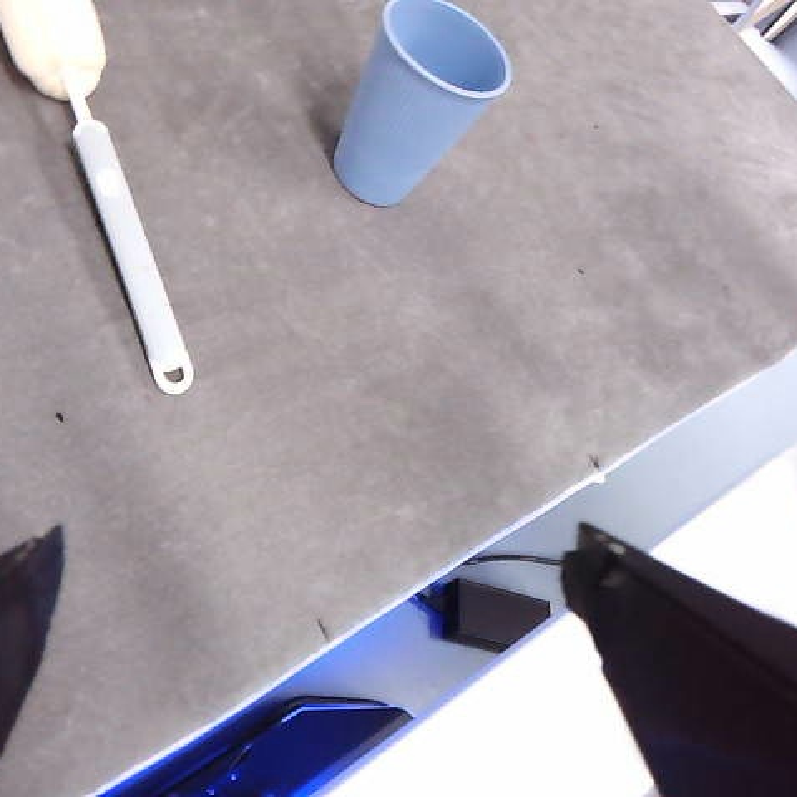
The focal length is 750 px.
(1) Work out how far the gripper fingertips are from the handle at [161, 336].
Solution: approx. 10.6 inches
